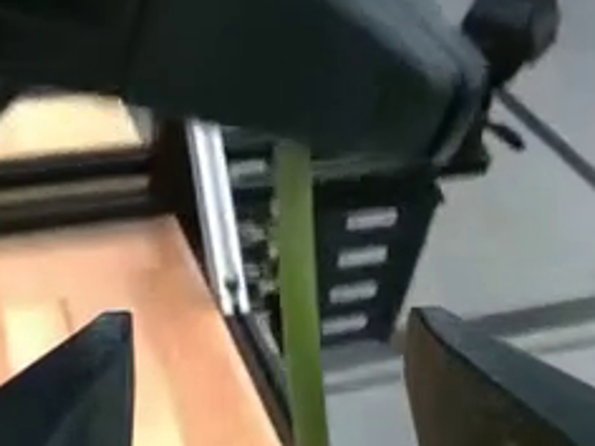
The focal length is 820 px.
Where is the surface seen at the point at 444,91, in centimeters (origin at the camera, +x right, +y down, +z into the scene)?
(1.5, -1.3, 8.5)

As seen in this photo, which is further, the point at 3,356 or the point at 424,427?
the point at 3,356

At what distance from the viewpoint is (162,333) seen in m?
0.531

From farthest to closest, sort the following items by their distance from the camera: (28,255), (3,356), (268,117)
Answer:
1. (28,255)
2. (3,356)
3. (268,117)

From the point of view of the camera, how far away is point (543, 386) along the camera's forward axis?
0.276ft

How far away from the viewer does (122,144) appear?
65.8 centimetres

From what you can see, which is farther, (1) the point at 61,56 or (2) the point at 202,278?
(2) the point at 202,278

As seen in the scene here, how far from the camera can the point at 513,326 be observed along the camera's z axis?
1.915 m

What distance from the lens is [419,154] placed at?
0.089 meters

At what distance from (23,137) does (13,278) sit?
159 mm

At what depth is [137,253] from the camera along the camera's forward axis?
59.0 centimetres

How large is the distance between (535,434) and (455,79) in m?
0.035

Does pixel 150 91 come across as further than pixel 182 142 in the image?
No

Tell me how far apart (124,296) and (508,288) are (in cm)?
159.6

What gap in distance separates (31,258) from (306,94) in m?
0.515

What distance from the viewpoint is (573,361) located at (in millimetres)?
1853

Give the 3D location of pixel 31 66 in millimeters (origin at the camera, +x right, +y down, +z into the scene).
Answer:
(-36, -21, 106)

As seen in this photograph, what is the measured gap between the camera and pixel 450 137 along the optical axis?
3.47 inches

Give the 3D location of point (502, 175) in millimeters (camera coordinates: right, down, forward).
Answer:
(583, -139, 2432)

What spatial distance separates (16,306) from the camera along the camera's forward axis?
1.730 feet

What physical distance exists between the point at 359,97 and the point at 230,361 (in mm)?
450

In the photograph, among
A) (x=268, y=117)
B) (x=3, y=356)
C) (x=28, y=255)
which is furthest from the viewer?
(x=28, y=255)

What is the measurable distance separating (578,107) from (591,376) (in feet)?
4.146
